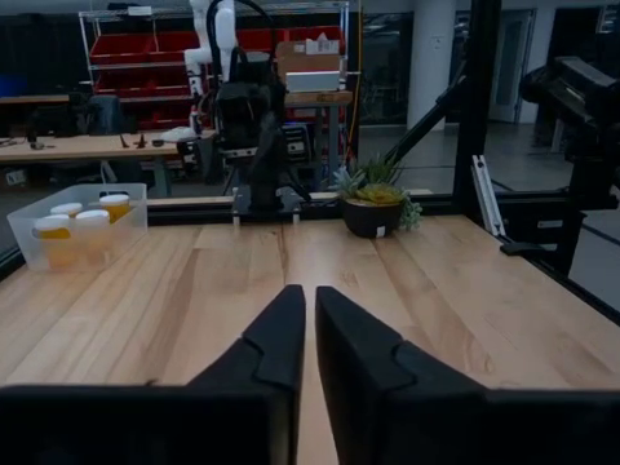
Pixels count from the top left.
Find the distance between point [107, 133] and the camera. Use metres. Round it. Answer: 2.62 metres
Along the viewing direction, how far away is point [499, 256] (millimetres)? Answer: 607 millimetres
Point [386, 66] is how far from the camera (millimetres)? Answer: 4617 millimetres
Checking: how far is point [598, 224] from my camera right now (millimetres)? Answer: 2906 millimetres
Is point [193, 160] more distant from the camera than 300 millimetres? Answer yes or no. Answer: yes
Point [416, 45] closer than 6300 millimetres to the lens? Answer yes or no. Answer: yes
